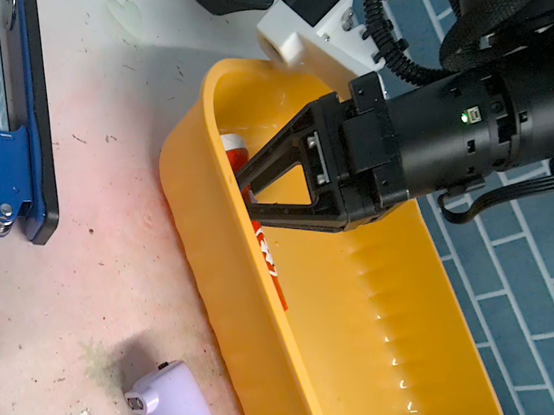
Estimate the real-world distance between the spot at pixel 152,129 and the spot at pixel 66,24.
3.5 inches
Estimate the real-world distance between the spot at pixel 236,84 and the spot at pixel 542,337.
21.4 inches
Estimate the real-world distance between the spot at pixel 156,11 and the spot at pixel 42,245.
9.2 inches
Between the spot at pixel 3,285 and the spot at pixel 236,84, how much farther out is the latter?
4.8 inches
